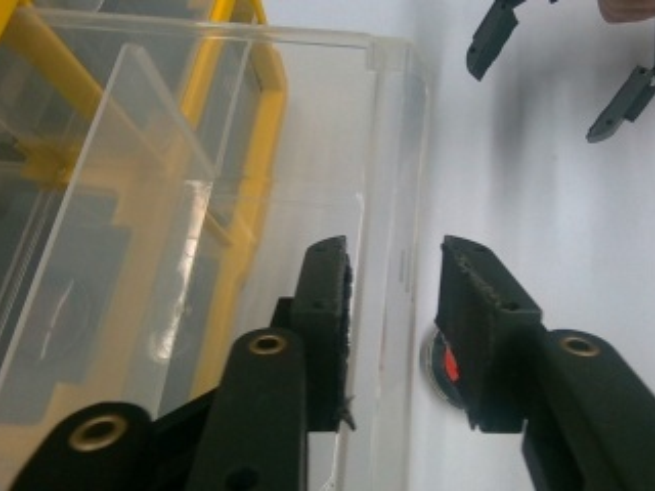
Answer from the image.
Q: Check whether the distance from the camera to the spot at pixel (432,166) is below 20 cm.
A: No.
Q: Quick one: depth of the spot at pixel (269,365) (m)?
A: 0.065 m.
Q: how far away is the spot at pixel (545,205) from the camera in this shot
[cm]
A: 29.8 cm.
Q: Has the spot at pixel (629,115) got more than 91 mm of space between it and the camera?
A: Yes.
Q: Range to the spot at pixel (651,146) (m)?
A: 0.305 m.
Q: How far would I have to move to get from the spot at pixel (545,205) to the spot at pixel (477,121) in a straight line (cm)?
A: 8.0 cm.
